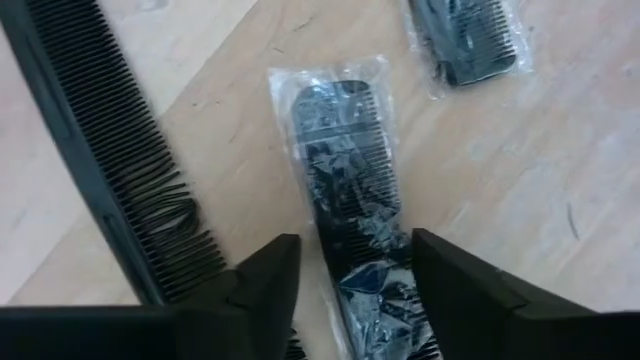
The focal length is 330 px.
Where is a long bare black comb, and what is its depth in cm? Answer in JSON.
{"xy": [110, 171], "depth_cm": 9.3}
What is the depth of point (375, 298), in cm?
9.9
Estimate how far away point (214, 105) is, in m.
0.093
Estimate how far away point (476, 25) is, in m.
0.093
